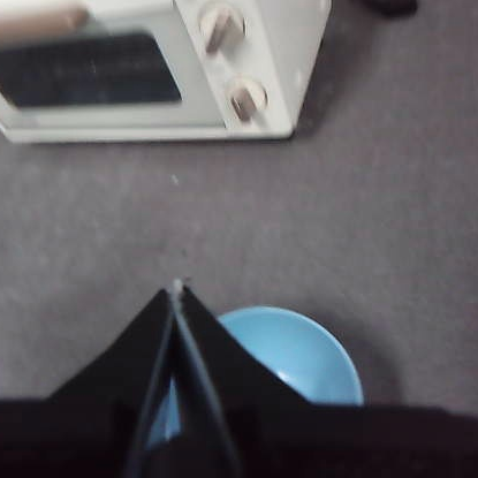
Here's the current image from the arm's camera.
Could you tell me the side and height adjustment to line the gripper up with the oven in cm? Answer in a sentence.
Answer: The offset is 3.5 centimeters left and 4.9 centimeters up.
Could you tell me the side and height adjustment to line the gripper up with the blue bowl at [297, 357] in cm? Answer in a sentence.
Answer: The offset is 8.2 centimeters right and 15.8 centimeters down.
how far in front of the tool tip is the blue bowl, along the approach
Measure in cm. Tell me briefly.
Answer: Looks like 17.8 centimeters.
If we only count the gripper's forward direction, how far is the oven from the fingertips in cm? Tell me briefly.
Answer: 34.6 centimeters.
